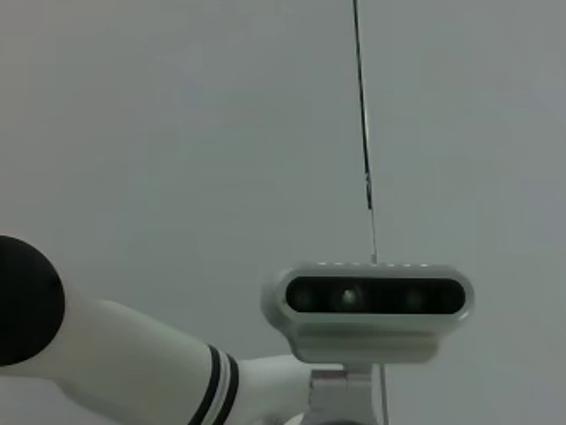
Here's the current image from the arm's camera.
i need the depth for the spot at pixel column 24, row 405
From where the picture was taken, the spot at pixel column 24, row 405 is about 77.8cm away.
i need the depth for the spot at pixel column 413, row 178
From where the picture was taken, the spot at pixel column 413, row 178 is about 80.1cm away.
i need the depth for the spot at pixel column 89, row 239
From where the picture was taken, the spot at pixel column 89, row 239 is about 79.4cm away.
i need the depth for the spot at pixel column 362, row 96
From where the picture was taken, the spot at pixel column 362, row 96 is about 80.8cm away.
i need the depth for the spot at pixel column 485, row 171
From where the picture was taken, the spot at pixel column 485, row 171 is about 80.2cm away.
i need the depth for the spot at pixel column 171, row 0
From where the picture was taken, the spot at pixel column 171, row 0 is about 81.5cm away.
